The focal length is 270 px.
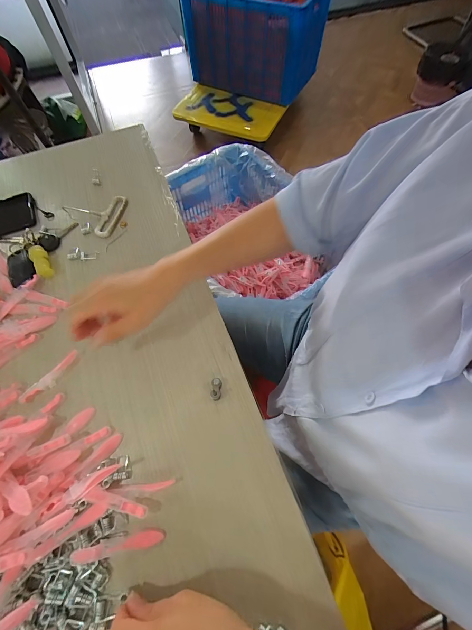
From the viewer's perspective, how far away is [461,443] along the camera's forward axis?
17.1 cm

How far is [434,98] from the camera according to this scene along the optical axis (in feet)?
5.346

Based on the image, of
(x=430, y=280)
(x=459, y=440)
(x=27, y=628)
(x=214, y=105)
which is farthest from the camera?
(x=214, y=105)

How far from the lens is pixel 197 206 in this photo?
1141mm

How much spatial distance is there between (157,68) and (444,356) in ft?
9.343

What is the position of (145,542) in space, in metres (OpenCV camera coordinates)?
(-0.087, 0.220, 0.260)

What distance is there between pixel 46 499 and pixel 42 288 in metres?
0.263

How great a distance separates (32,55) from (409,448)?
2956mm

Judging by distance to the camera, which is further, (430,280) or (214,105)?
(214,105)

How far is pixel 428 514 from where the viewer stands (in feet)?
0.576

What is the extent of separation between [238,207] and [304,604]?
1.125m

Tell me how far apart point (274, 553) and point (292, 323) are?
0.336 m

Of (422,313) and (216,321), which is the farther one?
(216,321)

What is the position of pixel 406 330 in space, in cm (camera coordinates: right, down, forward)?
(13.7, 1.2, 21.6)

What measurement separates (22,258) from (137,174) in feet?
0.817

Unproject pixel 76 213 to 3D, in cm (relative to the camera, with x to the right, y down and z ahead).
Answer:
(-26.1, -16.6, 44.1)

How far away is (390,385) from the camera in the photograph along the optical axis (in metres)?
0.225

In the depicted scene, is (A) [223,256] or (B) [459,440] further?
(A) [223,256]

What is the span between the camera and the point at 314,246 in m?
0.344

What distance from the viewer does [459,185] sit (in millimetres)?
193

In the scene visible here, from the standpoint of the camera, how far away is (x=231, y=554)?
259mm

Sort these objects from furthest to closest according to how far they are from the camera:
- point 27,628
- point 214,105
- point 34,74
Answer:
point 34,74 → point 214,105 → point 27,628

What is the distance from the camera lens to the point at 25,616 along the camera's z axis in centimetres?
22.8
